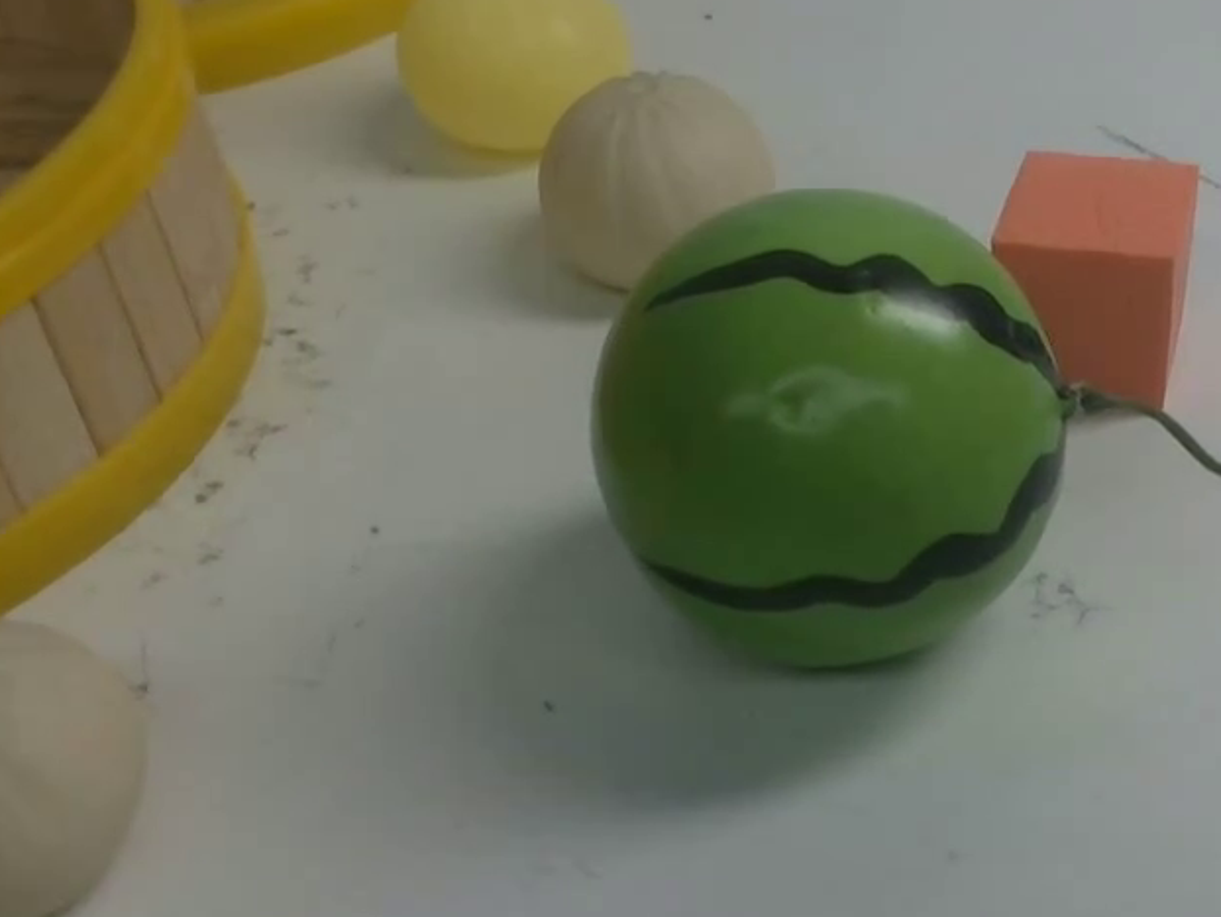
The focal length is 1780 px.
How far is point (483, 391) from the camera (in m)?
0.360
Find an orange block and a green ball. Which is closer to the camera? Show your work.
Orange block: at (1092, 238), depth ≈ 31.8 cm
Green ball: at (831, 405), depth ≈ 24.7 cm
Compare the depths: 24.7 < 31.8
Closer: green ball
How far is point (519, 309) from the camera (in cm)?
38.0
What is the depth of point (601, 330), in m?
0.372
